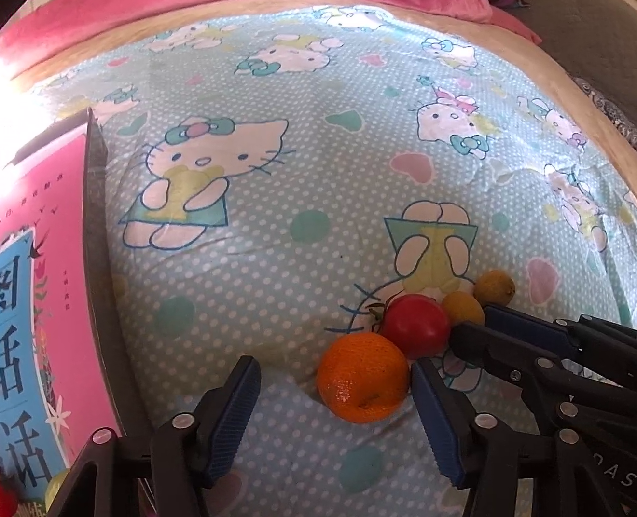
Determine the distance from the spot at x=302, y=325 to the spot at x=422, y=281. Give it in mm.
about 66 millimetres
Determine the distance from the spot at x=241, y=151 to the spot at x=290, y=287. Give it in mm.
about 97 millimetres
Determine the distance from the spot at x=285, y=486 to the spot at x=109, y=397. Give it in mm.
about 78 millimetres
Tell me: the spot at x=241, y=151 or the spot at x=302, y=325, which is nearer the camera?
the spot at x=302, y=325
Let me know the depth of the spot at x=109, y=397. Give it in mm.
about 76 millimetres
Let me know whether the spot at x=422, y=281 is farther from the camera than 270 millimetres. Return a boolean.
false
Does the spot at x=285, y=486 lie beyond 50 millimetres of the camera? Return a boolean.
true
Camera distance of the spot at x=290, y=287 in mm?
about 136 millimetres
